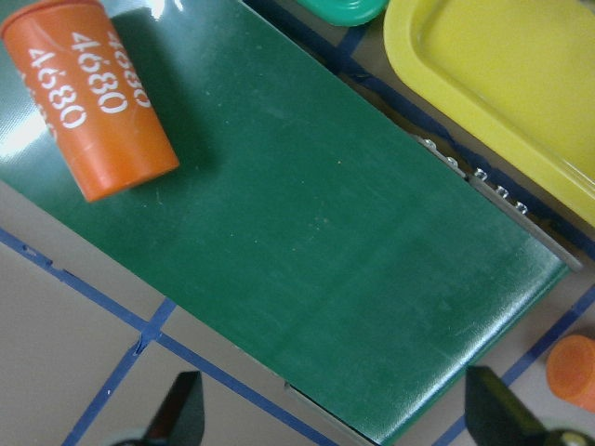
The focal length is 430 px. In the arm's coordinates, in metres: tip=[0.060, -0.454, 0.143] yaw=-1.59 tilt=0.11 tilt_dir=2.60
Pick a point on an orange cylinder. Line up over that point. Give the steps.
Orange cylinder: at (67, 51)
Spot straight below the gripper: (328, 298)
Gap right in the picture: about -0.110 m
Gap up in the picture: about 0.126 m
Picture right, in the arm's axes = (cos(yaw), sin(yaw)) = (cos(-1.59), sin(-1.59)) = (-0.019, -1.000)
Picture up, in the arm's axes = (-sin(yaw), cos(yaw)) = (1.000, -0.019)
Move = gap right * picture right + gap up * picture up = -0.110 * (-0.019, -1.000) + 0.126 * (1.000, -0.019) = (0.128, 0.108) m
Goal = tip + move = (0.060, -0.454) + (0.128, 0.108) = (0.188, -0.346) m
Distance to move = sqrt(0.128^2 + 0.108^2) = 0.167 m
Lined up to begin with (within 0.02 m)? 0.167 >= 0.02, so no
